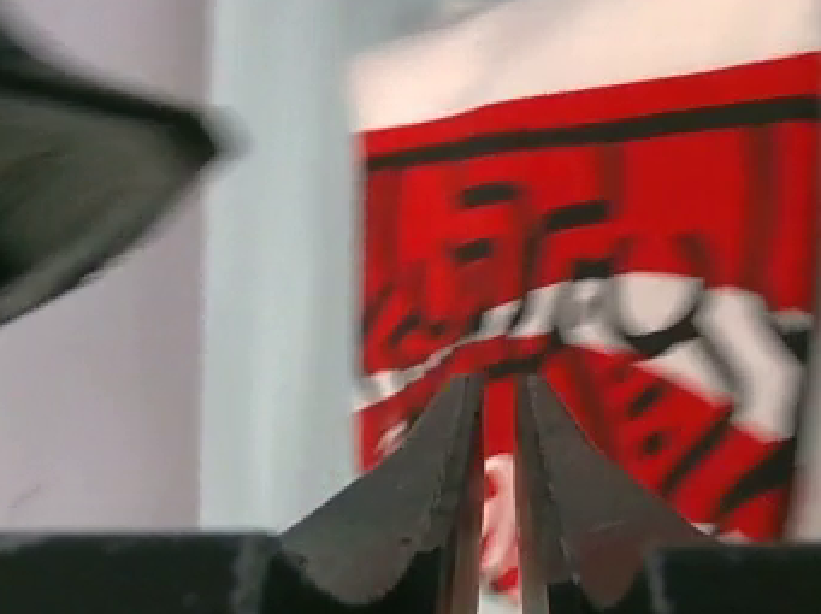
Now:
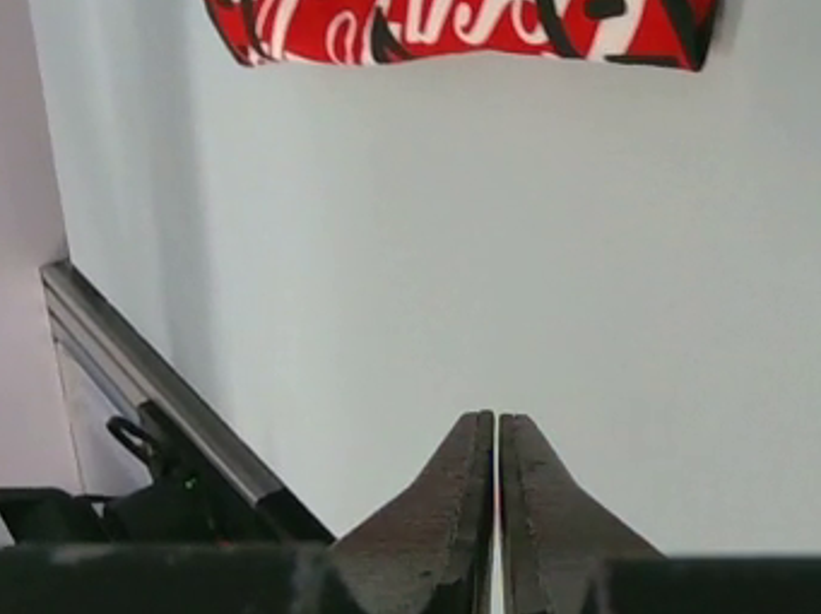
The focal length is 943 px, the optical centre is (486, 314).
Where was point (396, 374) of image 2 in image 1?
out of view
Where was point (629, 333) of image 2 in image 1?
out of view
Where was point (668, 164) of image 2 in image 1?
out of view
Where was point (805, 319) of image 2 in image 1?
out of view
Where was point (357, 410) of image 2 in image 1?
out of view
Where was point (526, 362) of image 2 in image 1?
out of view
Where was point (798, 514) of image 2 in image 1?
out of view
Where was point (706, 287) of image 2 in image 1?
out of view
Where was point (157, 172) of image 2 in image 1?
out of view
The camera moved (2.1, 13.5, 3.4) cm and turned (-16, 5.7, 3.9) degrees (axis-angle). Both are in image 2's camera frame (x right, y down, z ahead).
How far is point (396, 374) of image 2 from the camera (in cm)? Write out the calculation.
Same point in image 1: out of view, so can't triangulate
Depth ≈ 43.5 cm
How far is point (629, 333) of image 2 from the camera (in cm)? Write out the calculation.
Same point in image 1: out of view, so can't triangulate
Depth ≈ 31.9 cm
